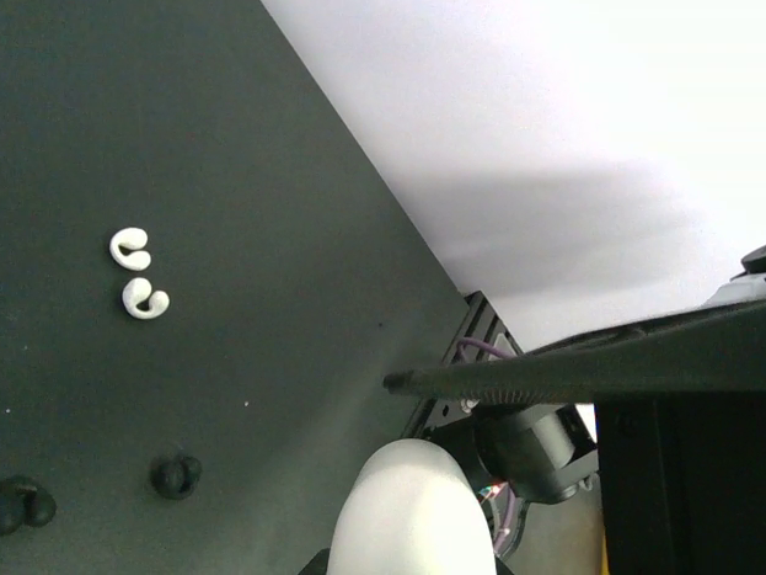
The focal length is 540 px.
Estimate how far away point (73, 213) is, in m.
0.328
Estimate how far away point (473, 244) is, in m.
0.713
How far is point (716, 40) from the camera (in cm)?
53.2
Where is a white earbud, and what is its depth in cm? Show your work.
Position in the image: (132, 237)
Edge pixels: (130, 228), (130, 269)
Size in the image = 269 - 228 = 41 px
Actual size ≈ 2.7 cm
Distance from the camera = focal length · actual size / size in the image = 540 · 2.7 / 41 = 35.6 cm
